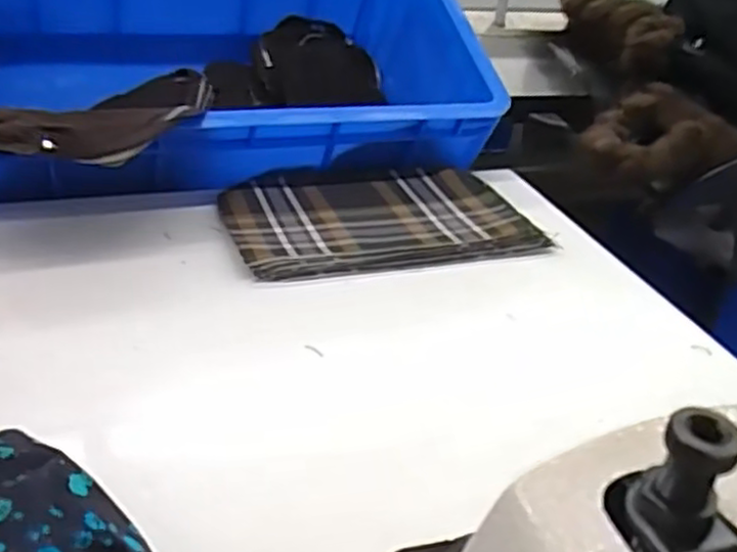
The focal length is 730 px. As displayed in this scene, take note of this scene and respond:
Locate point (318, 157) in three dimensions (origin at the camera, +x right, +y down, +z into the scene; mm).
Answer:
(-48, -114, 700)

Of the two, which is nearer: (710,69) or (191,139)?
(191,139)

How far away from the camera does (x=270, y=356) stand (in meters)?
0.487

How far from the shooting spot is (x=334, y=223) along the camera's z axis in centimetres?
61.6

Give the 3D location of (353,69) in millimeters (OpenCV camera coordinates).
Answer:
(-18, -252, 882)

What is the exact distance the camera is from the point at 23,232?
0.579 meters

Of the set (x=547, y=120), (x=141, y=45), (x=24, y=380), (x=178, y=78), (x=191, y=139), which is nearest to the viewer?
(x=24, y=380)

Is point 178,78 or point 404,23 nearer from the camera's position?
point 178,78

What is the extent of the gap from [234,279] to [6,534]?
307 mm

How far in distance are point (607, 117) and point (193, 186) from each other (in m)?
0.621

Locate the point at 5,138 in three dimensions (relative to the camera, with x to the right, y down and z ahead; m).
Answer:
(-0.249, -0.095, 0.499)

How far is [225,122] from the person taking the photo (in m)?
0.617

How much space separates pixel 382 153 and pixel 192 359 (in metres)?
0.326

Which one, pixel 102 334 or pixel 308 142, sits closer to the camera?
pixel 102 334

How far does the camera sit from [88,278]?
531 mm

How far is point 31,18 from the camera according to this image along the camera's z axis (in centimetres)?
84.0

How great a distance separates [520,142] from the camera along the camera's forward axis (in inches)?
45.75

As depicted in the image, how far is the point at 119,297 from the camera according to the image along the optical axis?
1.689 ft

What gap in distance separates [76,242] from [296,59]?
15.51 inches

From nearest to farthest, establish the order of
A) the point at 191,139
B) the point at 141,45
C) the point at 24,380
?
the point at 24,380 < the point at 191,139 < the point at 141,45

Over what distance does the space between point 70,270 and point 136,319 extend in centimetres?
8.3

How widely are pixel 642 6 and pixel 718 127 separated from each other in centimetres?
23.6

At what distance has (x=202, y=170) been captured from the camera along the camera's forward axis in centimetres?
65.6
